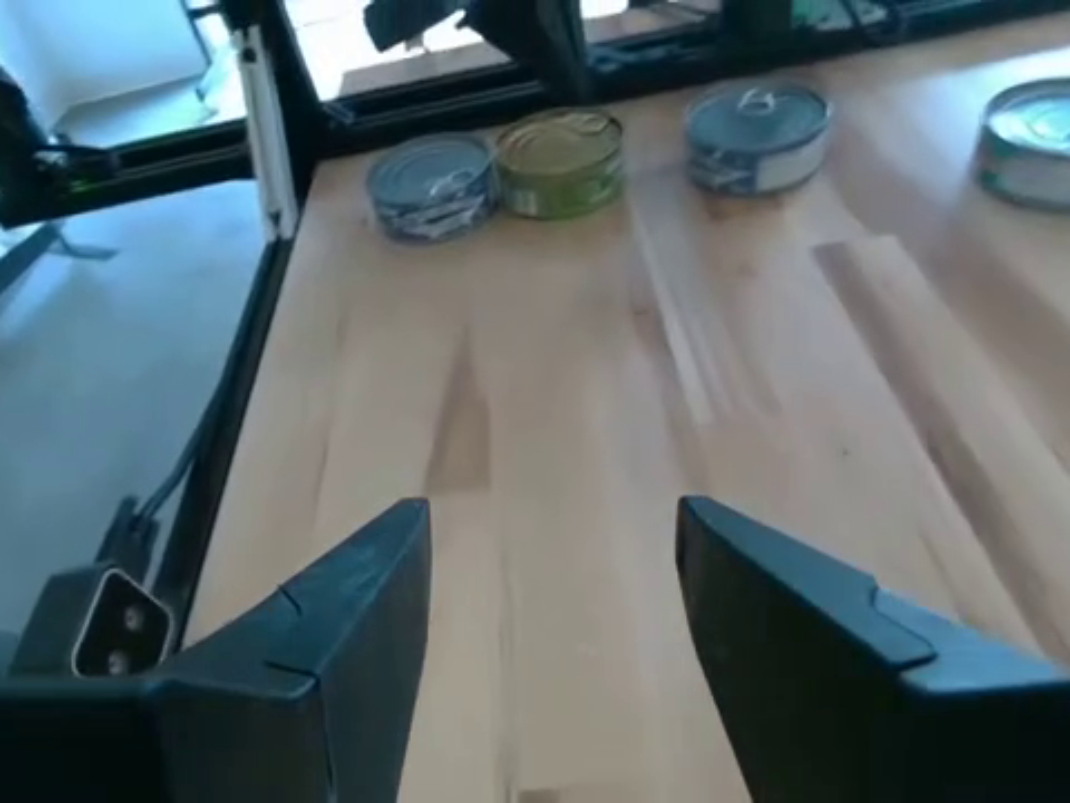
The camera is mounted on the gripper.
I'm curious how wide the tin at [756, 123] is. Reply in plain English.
3.2 inches or so.
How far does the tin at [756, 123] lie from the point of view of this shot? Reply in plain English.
About 17.2 inches.
